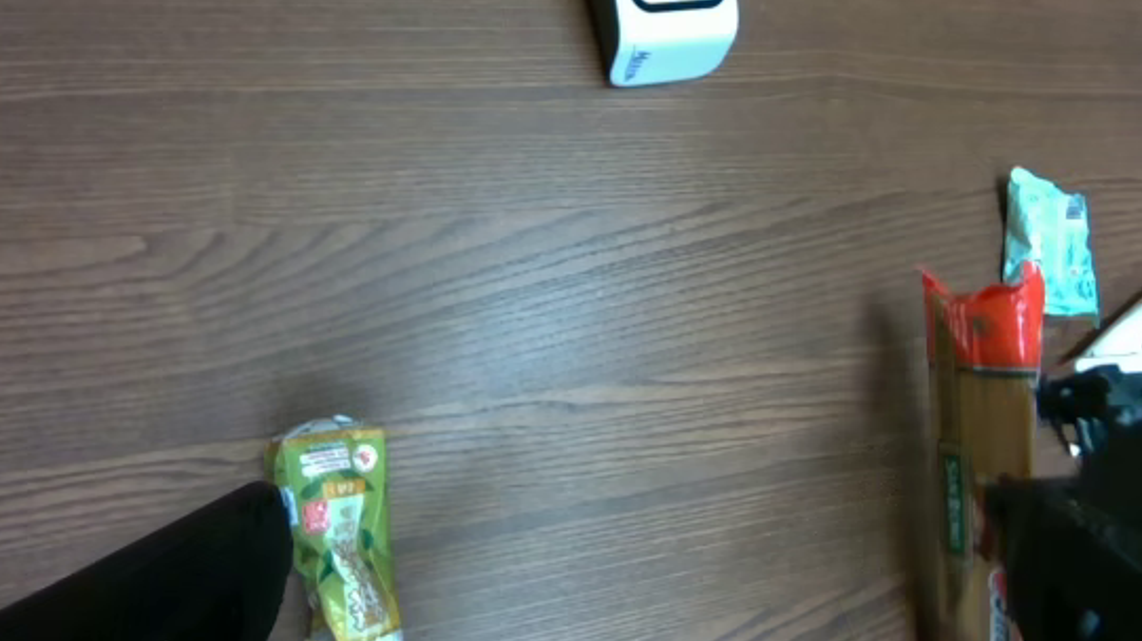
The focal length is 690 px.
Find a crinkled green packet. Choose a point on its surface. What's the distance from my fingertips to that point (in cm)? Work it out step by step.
Where the fingertips would meet: pixel (632, 522), depth ≈ 9.5 cm
Crinkled green packet: pixel (1045, 211), depth ≈ 57.4 cm
Forward = object depth - fingertip depth = 57.4 - 9.5 = 47.9 cm
Right of the fingertips ≈ 34.4 cm
Down from the fingertips ≈ -9.2 cm
Straight-line distance = √(forward² + right² + down²) = √(47.9² + 34.4² + (-9.2)²) = 59.7 cm
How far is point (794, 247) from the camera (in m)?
0.520
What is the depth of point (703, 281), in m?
0.492
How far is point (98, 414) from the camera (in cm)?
36.9
